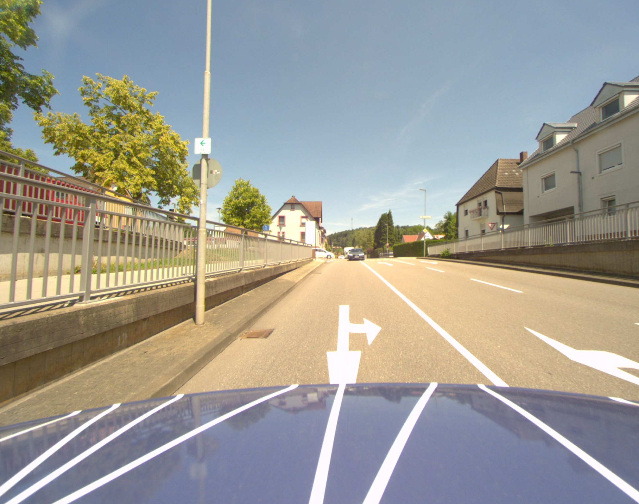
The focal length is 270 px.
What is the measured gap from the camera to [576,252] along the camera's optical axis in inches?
404

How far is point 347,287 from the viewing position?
10529 millimetres

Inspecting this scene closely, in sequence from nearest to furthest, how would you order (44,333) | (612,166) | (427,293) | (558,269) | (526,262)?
1. (44,333)
2. (427,293)
3. (558,269)
4. (526,262)
5. (612,166)

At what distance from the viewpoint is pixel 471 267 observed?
54.5 feet

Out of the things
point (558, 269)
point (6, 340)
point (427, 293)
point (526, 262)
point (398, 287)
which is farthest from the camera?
point (526, 262)

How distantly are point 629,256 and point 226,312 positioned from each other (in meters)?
12.8

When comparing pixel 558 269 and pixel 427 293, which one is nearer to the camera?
pixel 427 293

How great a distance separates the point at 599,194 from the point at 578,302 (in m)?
14.6

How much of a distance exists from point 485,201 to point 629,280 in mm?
22242

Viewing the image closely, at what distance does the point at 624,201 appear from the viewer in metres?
13.8

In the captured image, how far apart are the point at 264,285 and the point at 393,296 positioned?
15.5 feet

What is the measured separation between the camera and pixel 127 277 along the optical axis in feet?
13.4

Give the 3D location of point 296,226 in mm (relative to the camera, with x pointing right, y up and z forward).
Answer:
(-3833, 4357, 47724)

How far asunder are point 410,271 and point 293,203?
35.0 meters

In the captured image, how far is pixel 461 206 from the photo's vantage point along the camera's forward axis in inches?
1303

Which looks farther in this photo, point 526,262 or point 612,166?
point 612,166

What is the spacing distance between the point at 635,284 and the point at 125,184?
67.5ft

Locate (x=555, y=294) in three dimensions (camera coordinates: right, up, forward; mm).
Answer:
(7110, -1288, 7539)

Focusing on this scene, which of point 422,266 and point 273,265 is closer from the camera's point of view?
point 273,265

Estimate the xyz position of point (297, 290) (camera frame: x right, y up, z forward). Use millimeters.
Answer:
(-813, -1459, 10509)

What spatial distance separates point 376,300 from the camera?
789 centimetres

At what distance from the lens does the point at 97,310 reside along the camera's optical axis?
3907 millimetres

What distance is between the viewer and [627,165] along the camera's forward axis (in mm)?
13602
